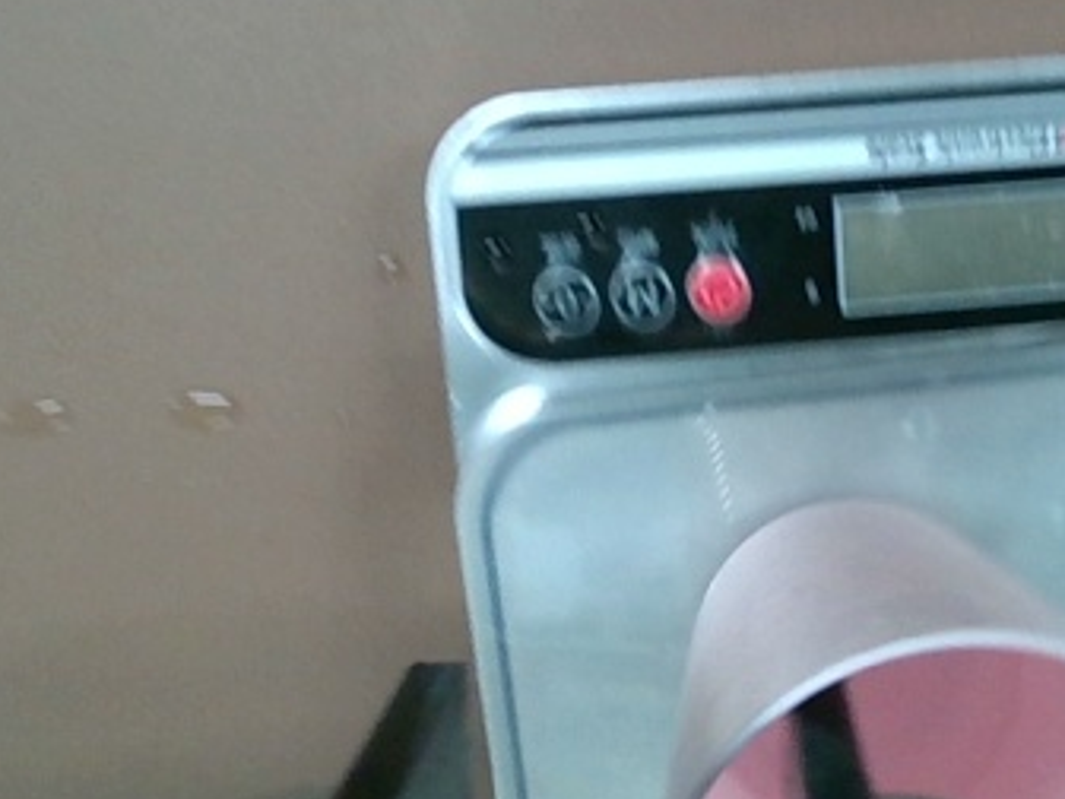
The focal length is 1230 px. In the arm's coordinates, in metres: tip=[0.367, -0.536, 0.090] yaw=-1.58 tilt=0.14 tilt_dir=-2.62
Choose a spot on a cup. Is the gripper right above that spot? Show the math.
Cup: at (946, 768)
Spot straight below the gripper: (619, 528)
Error right in the image: about 0.057 m
Error up in the image: about -0.041 m
Image right, in the arm's axes = (cos(yaw), sin(yaw)) = (cos(-1.58), sin(-1.58)) = (-0.009, -1.000)
Image up, in the arm's axes = (-sin(yaw), cos(yaw)) = (1.000, -0.009)
Move = error right * image right + error up * image up = 0.057 * (-0.009, -1.000) + (-0.041) * (1.000, -0.009) = (-0.042, -0.057) m
New position = tip + move = (0.367, -0.536) + (-0.042, -0.057) = (0.325, -0.593) m
Length of the move = sqrt((-0.042)^2 + (-0.057)^2) = 0.071 m
Lined up (within 0.02 m)? 0.071 >= 0.02, so no
